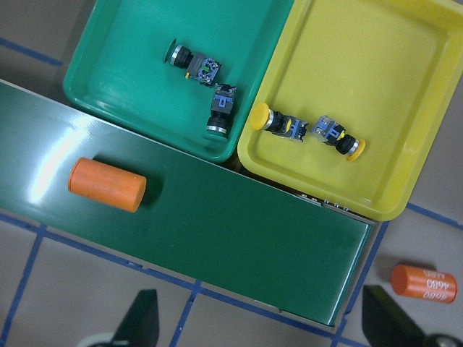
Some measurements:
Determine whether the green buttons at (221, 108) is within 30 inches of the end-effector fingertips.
Yes
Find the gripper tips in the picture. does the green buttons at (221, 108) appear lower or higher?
Higher
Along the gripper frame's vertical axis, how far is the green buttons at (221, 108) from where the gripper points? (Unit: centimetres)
up 11.4
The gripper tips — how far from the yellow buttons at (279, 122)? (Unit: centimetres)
32.8
